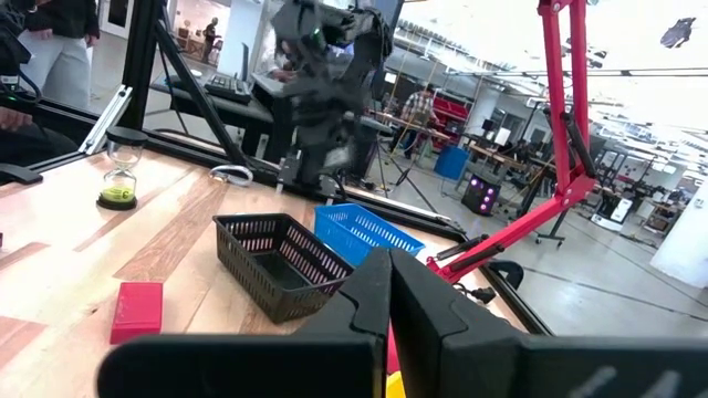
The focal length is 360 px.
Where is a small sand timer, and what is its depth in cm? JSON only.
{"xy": [126, 138], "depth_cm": 44.1}
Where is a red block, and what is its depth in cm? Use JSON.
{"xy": [138, 307], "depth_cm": 30.4}
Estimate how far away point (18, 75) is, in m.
0.684
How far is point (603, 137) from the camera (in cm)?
470.1
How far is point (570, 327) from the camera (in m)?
2.705
